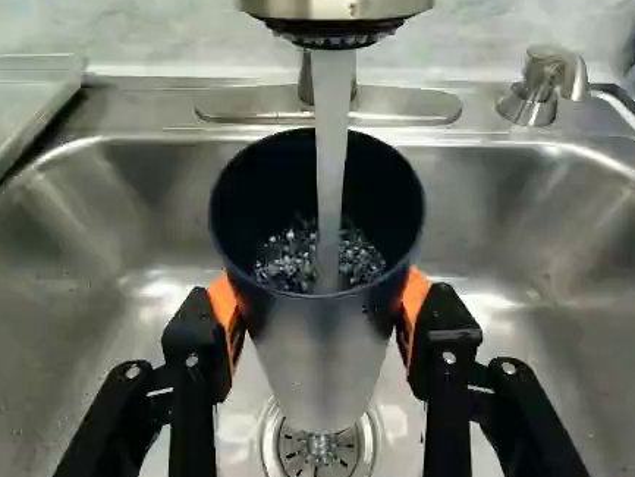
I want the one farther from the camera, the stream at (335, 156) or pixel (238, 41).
Pixel (238, 41).
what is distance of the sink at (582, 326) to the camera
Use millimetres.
348 mm.
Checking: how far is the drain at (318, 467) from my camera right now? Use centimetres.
36.0 cm.
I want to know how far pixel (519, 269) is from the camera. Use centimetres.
39.5 cm.
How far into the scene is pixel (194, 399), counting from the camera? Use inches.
4.5 in.
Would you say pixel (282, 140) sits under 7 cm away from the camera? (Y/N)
N.
